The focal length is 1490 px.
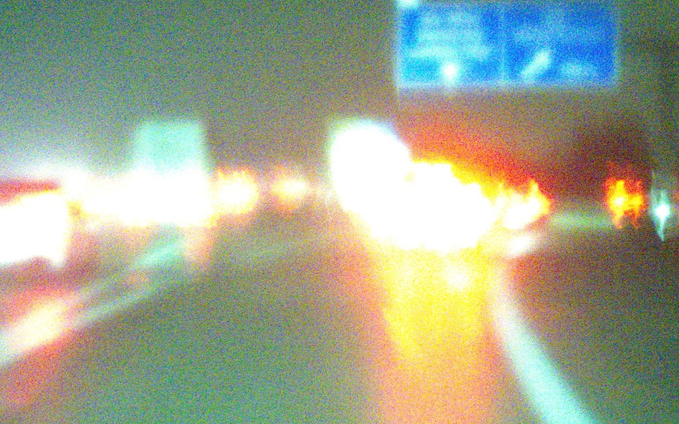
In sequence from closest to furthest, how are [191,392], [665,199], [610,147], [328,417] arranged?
[328,417] → [191,392] → [665,199] → [610,147]

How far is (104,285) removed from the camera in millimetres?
21807

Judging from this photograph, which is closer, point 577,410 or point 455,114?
point 577,410

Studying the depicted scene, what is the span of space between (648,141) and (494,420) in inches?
1801

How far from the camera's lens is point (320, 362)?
12913mm

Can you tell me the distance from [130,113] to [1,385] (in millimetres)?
43612

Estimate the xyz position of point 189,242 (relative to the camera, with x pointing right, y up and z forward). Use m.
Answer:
(-5.54, -1.13, 54.90)

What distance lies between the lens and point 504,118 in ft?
180

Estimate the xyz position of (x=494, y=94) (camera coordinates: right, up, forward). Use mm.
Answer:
(5711, 4311, 54904)

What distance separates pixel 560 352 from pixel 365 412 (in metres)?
3.95

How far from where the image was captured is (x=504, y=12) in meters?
54.7

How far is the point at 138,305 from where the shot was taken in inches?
760

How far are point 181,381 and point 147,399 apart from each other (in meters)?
1.18

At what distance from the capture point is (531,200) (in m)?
61.7

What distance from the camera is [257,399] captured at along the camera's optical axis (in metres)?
10.7

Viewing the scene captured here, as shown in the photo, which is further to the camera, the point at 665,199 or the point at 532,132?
the point at 532,132

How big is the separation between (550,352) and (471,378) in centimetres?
230

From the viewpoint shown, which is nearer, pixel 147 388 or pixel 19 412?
pixel 19 412

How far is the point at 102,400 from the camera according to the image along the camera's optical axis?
10612 millimetres

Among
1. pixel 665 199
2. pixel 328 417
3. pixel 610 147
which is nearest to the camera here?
pixel 328 417

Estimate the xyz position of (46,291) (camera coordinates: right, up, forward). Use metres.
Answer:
(-4.21, -1.14, 21.39)

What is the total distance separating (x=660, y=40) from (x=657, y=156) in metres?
4.22

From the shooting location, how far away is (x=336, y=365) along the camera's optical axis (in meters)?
12.9
